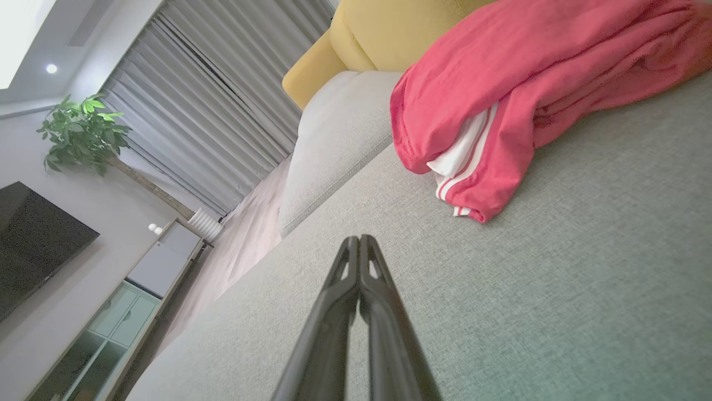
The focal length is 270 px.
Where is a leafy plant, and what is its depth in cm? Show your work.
Location: (83, 131)
Opposite edges: (55, 170), (106, 108)
Size in the image = sqrt((106 - 55)**2 + (170 - 108)**2) = 80 px
Real size ~ 77.9 cm
Depth = focal length * real size / size in the image = 270 * 77.9 / 80 = 262.9 cm
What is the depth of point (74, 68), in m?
2.818
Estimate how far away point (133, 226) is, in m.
2.722
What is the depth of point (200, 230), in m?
3.058
